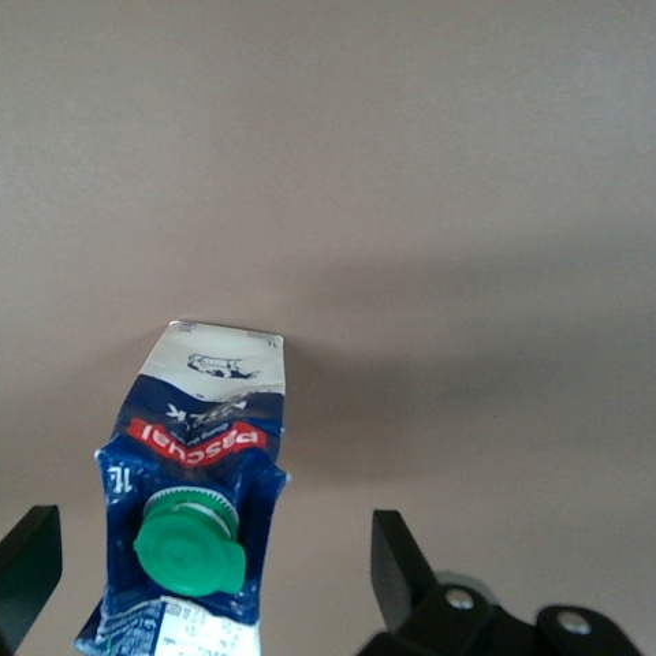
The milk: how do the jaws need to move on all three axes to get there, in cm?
Left 1.1 cm, up 1.2 cm, forward 1.7 cm.
